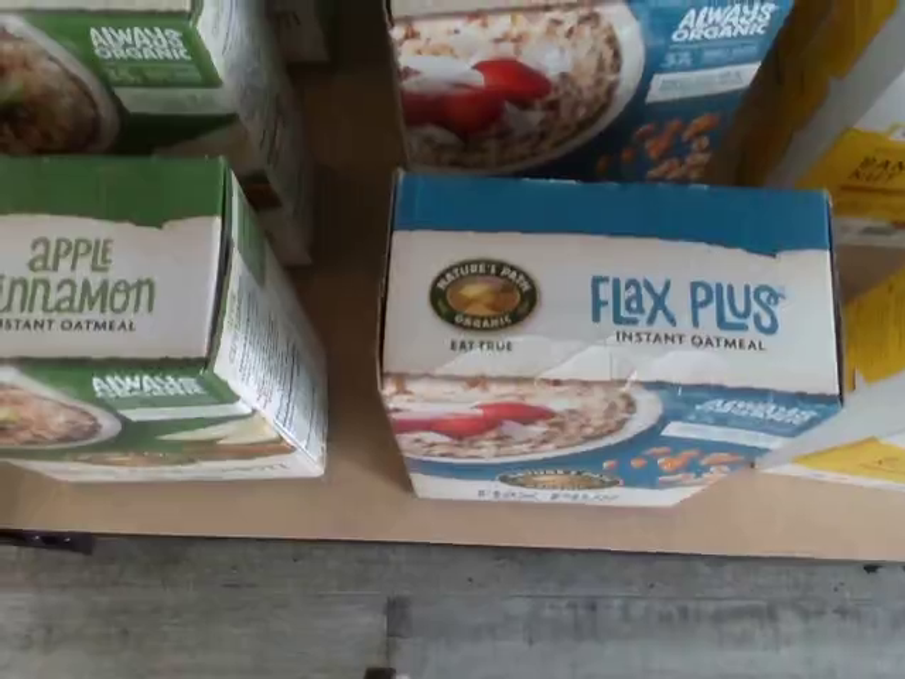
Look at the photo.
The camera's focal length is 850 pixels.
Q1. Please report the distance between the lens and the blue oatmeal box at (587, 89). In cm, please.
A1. about 29.7 centimeters

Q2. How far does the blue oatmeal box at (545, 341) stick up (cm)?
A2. about 20.8 centimeters

